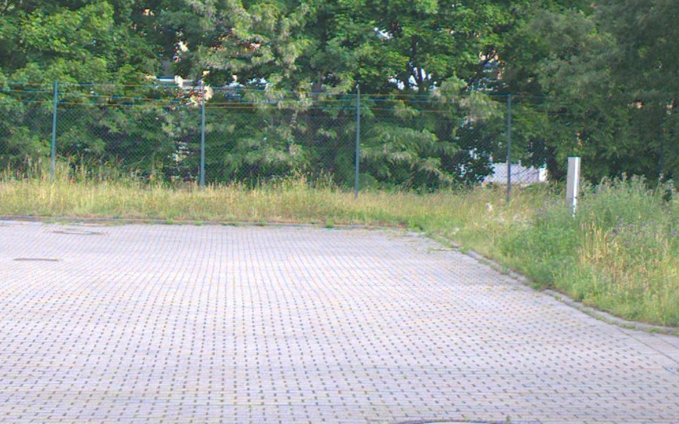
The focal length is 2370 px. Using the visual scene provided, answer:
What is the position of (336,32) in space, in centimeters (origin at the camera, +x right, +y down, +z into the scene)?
(-8, -445, 5886)

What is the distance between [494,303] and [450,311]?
1.02 meters

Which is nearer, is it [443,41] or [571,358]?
[571,358]

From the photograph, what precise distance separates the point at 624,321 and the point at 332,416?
22.9ft

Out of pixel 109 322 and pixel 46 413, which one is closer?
pixel 46 413

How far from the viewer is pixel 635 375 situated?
53.8 ft

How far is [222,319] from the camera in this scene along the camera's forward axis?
20.2 meters

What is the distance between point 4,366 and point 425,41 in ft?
137

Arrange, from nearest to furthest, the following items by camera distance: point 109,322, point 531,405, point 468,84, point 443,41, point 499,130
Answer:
point 531,405
point 109,322
point 468,84
point 499,130
point 443,41

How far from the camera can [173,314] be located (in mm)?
20532

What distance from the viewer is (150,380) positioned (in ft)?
51.5

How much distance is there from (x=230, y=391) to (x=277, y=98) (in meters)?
42.8

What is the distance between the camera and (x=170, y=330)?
63.2 feet

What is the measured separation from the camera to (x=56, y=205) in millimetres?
41269

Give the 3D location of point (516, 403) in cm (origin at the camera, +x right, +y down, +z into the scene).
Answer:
(108, 116, 1452)

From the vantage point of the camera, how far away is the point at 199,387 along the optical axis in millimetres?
15222

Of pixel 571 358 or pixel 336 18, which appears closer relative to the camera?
pixel 571 358

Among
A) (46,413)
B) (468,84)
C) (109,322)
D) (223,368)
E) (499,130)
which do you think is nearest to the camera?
(46,413)

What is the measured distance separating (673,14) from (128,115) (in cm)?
1900

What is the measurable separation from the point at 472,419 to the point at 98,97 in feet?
146

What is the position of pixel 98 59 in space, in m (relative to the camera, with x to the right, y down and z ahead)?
(-5.99, -3.76, 58.58)

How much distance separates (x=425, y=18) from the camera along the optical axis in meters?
57.6

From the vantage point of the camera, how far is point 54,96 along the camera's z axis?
57.3 metres
